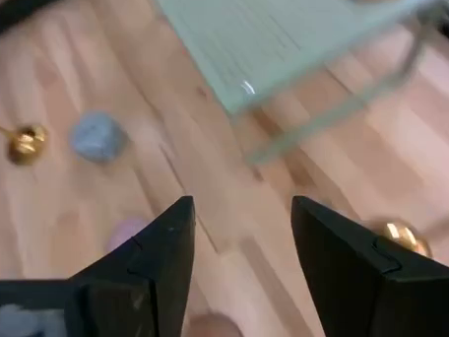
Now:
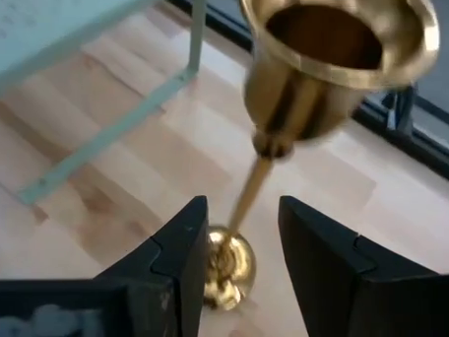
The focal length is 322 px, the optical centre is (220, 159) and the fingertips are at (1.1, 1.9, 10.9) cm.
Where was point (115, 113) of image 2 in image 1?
[324, 106]
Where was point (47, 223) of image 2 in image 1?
[263, 184]
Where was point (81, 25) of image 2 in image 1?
[333, 47]
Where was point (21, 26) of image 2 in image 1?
[291, 47]
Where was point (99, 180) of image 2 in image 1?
[305, 161]
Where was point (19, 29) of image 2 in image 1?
[291, 51]
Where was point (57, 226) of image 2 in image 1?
[270, 188]
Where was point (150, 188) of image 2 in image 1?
[344, 175]
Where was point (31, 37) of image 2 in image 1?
[298, 57]
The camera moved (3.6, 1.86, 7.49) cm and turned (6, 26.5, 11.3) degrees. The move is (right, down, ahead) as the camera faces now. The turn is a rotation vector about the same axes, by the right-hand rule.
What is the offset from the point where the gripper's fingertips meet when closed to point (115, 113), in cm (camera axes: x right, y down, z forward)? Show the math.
Same point in image 1: (324, 106)
Lens distortion: small
With the camera's turn undone = (324, 106) rotated by (-6, -26.5, -11.3) degrees = (163, 138)
Shift in x = 163 − 115 = 48 px
Pixels from centre = 163 − 220 = -57 px
Depth = (focal length × move right − pixels from centre × move ahead) ÷ shift = (322 × 3.6 − (-57) × 7.49) ÷ 48 = (1159.2 − (-426.93)) ÷ 48 = 1586.13 ÷ 48 = 33.0 cm
Right of the camera = (x − centre x) × depth ÷ focal length = (115 − 220) × 33.0 ÷ 322 = -10.8 cm
Down from the camera = (y − centre y) × depth ÷ focal length = (113 − 159) × 33.0 ÷ 322 = -4.7 cm
Offset = (right, down, depth) − fingertips = (-10.8, -4.7, 33.0) − (1.1, 1.9, 10.9) = (-11.9, -6.6, 22.1) cm
Between the fingers? no
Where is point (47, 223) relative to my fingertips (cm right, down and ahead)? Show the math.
Same point in image 1: (263, 184)
Lens distortion: small
With the camera's turn undone = (263, 184) rotated by (-6, -26.5, -11.3) degrees = (118, 227)
Shift in x = 118 − 47 = 71 px
Pixels from centre = 118 − 220 = -102 px
Depth = (focal length × move right − pixels from centre × move ahead) ÷ shift = (322 × 3.6 − (-102) × 7.49) ÷ 71 = (1159.2 − (-763.98)) ÷ 71 = 1923.18 ÷ 71 = 27.1 cm
Right of the camera = (x − centre x) × depth ÷ focal length = (47 − 220) × 27.1 ÷ 322 = -14.6 cm
Down from the camera = (y − centre y) × depth ÷ focal length = (223 − 159) × 27.1 ÷ 322 = 5.4 cm
Offset = (right, down, depth) − fingertips = (-14.6, 5.4, 27.1) − (1.1, 1.9, 10.9) = (-15.7, 3.5, 16.2) cm
Between the fingers? no
